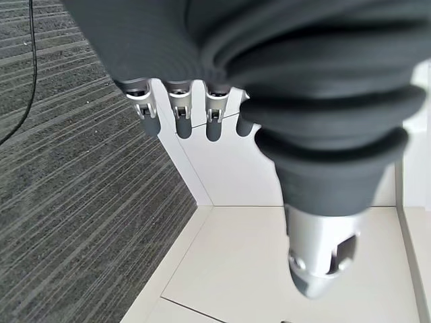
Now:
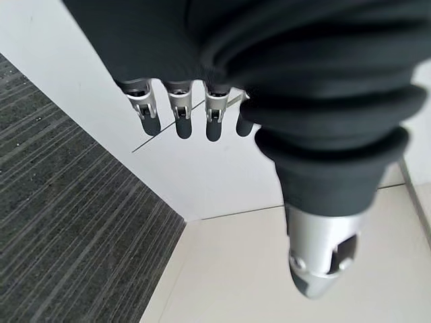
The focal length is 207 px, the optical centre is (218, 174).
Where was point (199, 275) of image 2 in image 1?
[211, 249]
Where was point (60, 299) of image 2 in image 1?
[96, 243]
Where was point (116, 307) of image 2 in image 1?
[134, 262]
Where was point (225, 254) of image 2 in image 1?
[237, 237]
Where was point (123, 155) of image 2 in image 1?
[165, 134]
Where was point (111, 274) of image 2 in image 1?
[136, 232]
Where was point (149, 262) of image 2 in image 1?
[165, 231]
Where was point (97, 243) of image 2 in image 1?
[131, 204]
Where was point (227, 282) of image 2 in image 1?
[239, 258]
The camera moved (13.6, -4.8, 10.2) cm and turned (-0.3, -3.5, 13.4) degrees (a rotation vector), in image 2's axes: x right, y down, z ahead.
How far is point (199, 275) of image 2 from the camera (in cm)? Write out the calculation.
In image 1: (211, 249)
Lens distortion: small
With the camera's turn undone = (211, 249) rotated by (0.3, 3.5, -13.4) degrees = (241, 246)
Parallax in x = 241 − 199 = 42 px
Pixels from centre = 241 − 218 = 23 px
Depth = (focal length × move right − pixels from centre × move ahead) / parallax = (207 × 13.6 − 23 × 10.2) / 42 = (2815.2 − 234.6) / 42 = 2580.6 / 42 = 61.4 cm
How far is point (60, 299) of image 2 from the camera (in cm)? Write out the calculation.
In image 1: (96, 243)
Lens distortion: small
With the camera's turn undone = (96, 243) rotated by (0.3, 3.5, -13.4) degrees = (131, 264)
Parallax in x = 131 − 60 = 71 px
Pixels from centre = 131 − 218 = -87 px
Depth = (focal length × move right − pixels from centre × move ahead) / parallax = (207 × 13.6 − (-87) × 10.2) / 71 = (2815.2 − (-887.4)) / 71 = 3702.6 / 71 = 52.1 cm
